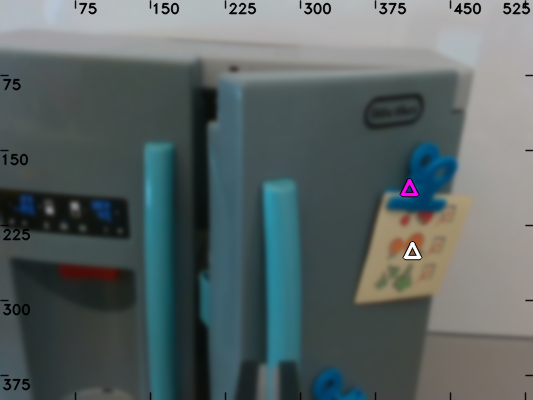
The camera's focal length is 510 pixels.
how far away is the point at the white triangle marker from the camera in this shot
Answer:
Approx. 335 millimetres.
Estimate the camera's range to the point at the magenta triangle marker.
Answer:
Approx. 315 millimetres.
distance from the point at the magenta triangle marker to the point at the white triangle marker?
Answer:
Approx. 45 millimetres.
